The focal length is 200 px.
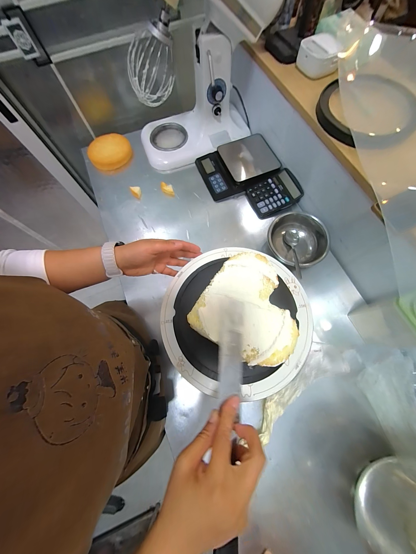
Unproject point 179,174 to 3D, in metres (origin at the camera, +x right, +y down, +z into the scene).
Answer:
(-0.103, -0.369, 0.704)

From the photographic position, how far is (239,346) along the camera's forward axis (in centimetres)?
28.2

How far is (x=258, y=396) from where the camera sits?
0.34 metres

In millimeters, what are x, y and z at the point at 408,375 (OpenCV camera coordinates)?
(448, 222, 441)

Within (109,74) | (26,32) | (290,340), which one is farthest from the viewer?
(109,74)

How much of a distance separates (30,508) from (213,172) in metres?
0.74

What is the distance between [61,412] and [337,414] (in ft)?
2.29

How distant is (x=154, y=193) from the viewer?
67.5 cm

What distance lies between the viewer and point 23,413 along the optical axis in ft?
0.48

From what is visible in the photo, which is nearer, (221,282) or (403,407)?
(221,282)

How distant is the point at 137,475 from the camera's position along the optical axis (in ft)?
3.75

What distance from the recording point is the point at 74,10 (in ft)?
1.64

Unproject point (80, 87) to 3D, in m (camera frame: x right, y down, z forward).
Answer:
(-0.710, -1.062, 1.099)

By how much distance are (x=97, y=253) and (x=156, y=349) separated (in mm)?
243

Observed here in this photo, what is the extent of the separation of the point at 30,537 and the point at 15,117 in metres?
1.00

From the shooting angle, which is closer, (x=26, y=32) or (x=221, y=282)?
(x=221, y=282)

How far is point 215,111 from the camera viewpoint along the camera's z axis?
627mm

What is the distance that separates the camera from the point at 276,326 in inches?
11.43

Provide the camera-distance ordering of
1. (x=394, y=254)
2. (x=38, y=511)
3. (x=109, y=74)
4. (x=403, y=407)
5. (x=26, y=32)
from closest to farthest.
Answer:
(x=38, y=511)
(x=394, y=254)
(x=403, y=407)
(x=26, y=32)
(x=109, y=74)

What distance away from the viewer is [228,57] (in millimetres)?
511

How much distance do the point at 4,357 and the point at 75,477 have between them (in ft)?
0.37

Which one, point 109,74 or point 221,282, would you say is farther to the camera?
point 109,74

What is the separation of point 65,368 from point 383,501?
0.53 metres
